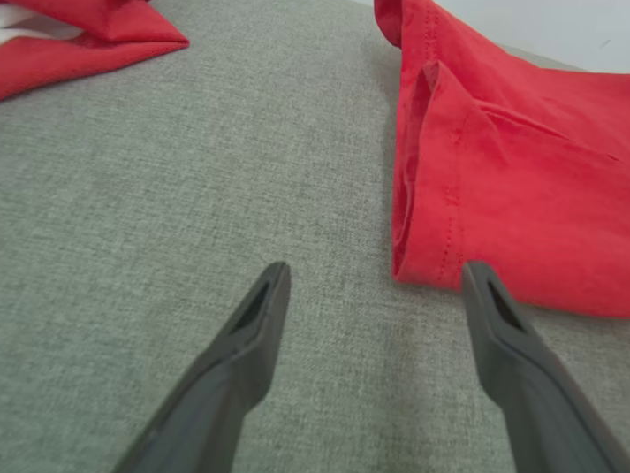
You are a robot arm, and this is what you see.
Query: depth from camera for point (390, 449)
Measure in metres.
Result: Depth: 0.109 m.
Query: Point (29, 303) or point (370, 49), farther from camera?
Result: It's point (370, 49).
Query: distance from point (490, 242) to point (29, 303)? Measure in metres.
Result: Close to 0.132 m.
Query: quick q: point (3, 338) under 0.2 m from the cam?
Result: yes
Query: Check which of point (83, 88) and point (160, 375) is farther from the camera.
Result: Point (83, 88), by depth.
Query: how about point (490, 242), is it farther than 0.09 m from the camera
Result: yes
